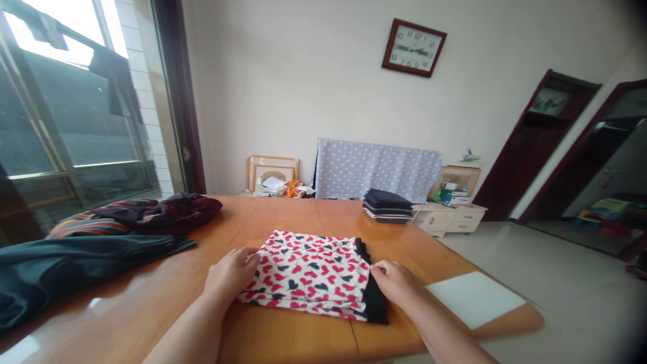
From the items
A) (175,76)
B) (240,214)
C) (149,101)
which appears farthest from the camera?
(149,101)

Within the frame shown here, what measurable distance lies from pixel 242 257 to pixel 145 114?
5.273 ft

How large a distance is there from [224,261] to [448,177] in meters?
2.610

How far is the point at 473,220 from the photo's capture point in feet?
6.677

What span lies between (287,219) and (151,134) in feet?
4.644

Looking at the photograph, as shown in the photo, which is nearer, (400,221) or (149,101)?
(400,221)

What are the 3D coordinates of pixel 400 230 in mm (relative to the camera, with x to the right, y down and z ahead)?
(321, 249, 685)

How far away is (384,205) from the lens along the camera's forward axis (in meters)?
0.711

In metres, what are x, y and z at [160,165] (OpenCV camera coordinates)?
(-1.337, -0.233, 1.312)

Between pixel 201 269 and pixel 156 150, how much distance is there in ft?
4.763

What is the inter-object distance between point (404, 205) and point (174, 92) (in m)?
1.611

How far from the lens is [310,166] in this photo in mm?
1579

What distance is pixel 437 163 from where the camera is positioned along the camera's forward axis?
5.689 ft

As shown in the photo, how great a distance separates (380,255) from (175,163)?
5.354ft

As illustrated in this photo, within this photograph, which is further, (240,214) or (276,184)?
(276,184)

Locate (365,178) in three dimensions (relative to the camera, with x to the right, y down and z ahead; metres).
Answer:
(0.407, -0.106, 1.625)

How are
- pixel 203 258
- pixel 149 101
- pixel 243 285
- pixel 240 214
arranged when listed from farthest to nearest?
1. pixel 149 101
2. pixel 240 214
3. pixel 203 258
4. pixel 243 285

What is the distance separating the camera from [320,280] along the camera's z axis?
37.6 cm

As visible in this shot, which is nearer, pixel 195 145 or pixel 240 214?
pixel 240 214

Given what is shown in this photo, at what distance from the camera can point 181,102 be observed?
3.524 feet

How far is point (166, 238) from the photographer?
46.8 centimetres

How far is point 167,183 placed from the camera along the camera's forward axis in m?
1.388

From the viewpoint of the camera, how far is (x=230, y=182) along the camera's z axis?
5.440ft
